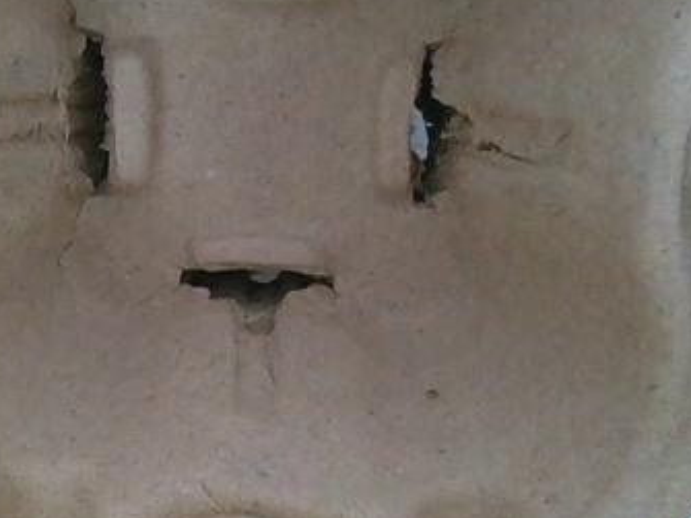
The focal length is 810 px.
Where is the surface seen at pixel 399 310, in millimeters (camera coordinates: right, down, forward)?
(7, 7, 111)

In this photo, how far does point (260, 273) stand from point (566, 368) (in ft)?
0.147

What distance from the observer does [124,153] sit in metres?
0.109

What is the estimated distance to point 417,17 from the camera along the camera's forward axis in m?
0.110

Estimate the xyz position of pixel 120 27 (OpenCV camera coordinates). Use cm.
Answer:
(-3.0, -3.1, 10.6)

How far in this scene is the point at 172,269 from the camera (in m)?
0.113

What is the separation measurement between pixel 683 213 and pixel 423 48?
43 mm

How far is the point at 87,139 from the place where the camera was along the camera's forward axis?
0.108 metres

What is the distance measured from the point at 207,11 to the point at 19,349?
5.1 cm

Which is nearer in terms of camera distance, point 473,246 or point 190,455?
point 190,455

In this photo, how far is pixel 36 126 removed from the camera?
0.319ft

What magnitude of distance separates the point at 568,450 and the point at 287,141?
5.4cm

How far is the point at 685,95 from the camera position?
0.081 metres

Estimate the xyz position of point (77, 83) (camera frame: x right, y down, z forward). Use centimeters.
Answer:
(-3.6, -2.3, 10.5)

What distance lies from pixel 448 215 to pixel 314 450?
0.040m

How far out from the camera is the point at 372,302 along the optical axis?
0.112 metres

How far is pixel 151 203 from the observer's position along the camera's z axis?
0.112 meters

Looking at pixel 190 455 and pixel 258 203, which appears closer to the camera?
pixel 190 455

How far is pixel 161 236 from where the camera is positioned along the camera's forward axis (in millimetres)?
113

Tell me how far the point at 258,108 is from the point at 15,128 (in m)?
0.033

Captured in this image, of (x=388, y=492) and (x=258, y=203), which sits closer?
(x=388, y=492)
